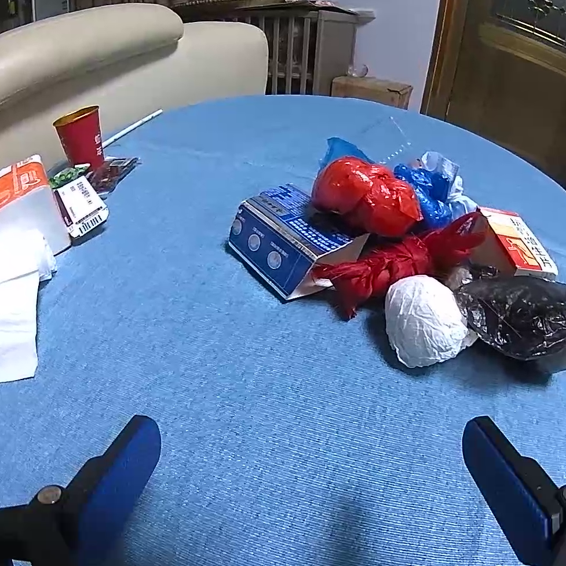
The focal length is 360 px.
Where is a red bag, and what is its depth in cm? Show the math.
Location: (372, 200)
Endpoints: (321, 171), (417, 221)
Apparent size = √((417 - 321)² + (221 - 171)²) = 108 px
Real size ≈ 7.2 cm
Depth = focal length × real size / apparent size = 360 × 7.2 / 108 = 24.0 cm
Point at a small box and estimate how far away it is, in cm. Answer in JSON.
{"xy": [279, 234], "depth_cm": 23.9}
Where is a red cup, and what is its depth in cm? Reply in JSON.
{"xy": [79, 130], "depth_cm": 35.0}
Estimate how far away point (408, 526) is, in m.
0.151
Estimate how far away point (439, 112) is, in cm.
217.0
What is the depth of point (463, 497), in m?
0.161
